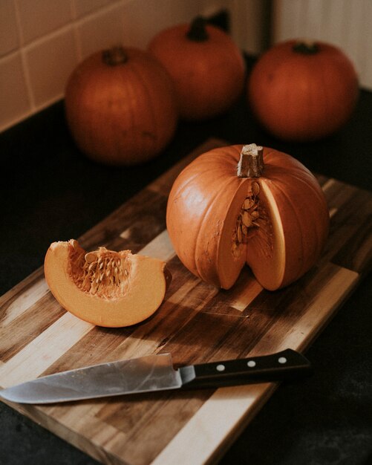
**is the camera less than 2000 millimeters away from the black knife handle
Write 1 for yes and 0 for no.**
1

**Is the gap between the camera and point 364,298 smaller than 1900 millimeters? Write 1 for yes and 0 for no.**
1

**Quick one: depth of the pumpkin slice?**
~996 millimeters

